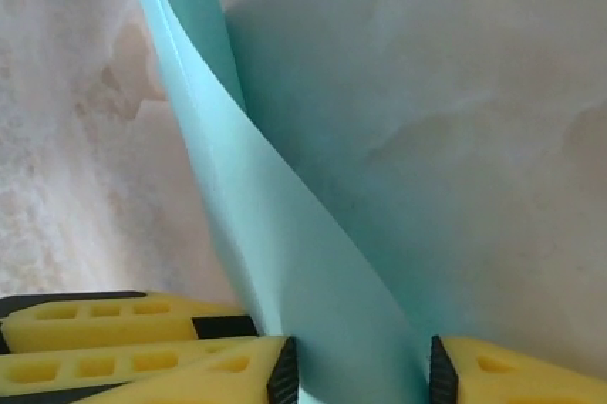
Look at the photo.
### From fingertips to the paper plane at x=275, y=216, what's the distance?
0.030 m

